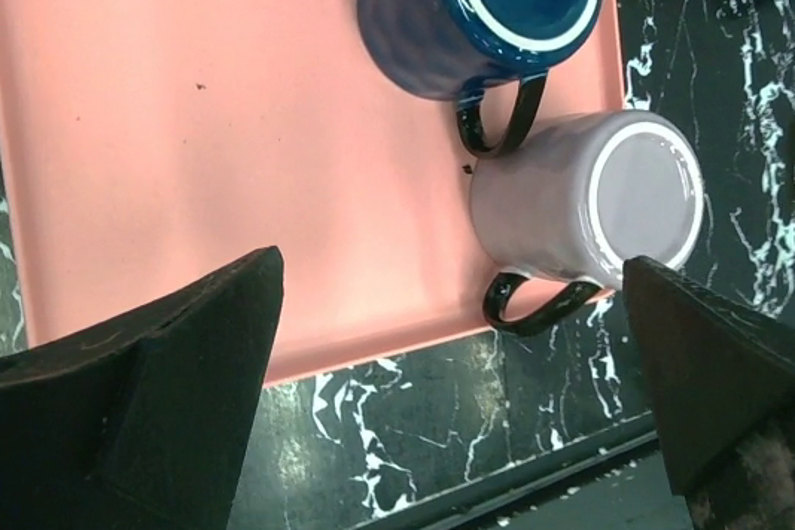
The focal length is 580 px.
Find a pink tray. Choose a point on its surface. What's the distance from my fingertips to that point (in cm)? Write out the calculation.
Where the fingertips would meet: pixel (456, 267), depth: about 14.9 cm
Pink tray: pixel (180, 97), depth: about 24.6 cm
Ahead = object depth - fingertip depth = 24.6 - 14.9 = 9.7 cm
Right of the fingertips: about -11.9 cm
Down from the fingertips: about -5.9 cm
Straight-line distance = sqrt(ahead^2 + right^2 + down^2) = sqrt(9.7^2 + (-11.9)^2 + (-5.9)^2) = 16.4 cm
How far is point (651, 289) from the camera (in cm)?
12.9
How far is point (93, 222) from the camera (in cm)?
23.0
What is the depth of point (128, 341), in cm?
8.4
